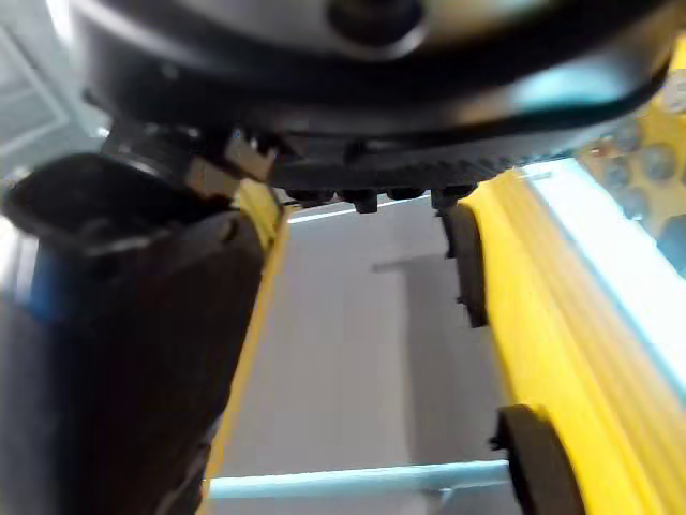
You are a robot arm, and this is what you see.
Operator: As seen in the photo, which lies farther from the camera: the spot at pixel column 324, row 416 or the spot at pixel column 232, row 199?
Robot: spot at pixel column 324, row 416
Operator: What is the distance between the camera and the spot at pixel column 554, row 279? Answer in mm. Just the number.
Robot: 288
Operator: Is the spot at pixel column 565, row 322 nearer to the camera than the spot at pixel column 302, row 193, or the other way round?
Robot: spot at pixel column 302, row 193
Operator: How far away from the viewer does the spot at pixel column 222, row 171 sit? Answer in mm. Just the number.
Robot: 66
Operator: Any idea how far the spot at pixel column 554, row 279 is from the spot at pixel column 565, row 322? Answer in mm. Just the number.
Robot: 43
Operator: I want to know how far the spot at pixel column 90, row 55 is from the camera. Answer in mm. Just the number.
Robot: 48
